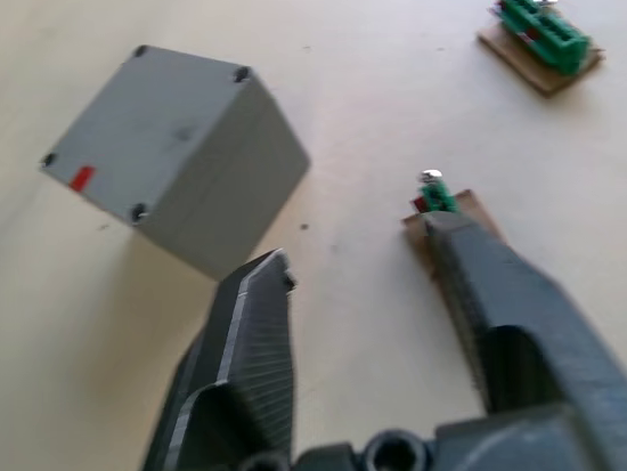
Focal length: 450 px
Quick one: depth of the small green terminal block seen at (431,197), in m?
About 0.159 meters

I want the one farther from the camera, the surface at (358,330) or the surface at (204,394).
The surface at (358,330)

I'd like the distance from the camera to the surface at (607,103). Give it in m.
About 0.172 meters

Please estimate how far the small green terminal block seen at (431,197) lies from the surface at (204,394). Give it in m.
About 0.116 meters

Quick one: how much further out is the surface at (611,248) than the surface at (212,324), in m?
About 0.070 meters

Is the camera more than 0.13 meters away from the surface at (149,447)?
No

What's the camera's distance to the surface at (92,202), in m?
About 0.154 meters

